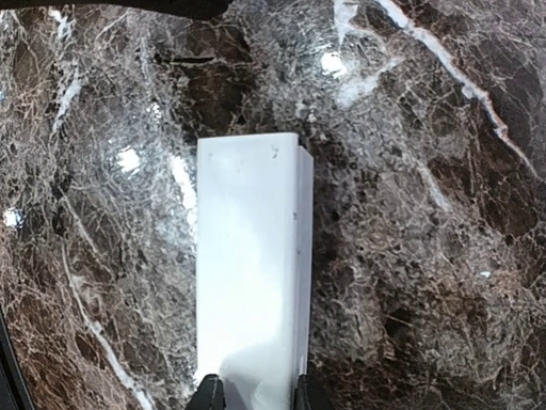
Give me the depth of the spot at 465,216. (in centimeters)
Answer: 10.6
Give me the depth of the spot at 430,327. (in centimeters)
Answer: 10.7
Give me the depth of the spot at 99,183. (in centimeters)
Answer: 13.7
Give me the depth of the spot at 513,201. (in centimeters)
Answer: 10.3
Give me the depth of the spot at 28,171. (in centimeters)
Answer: 14.8
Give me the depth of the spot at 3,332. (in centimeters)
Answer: 14.8
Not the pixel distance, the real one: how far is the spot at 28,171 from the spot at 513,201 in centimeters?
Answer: 20.2
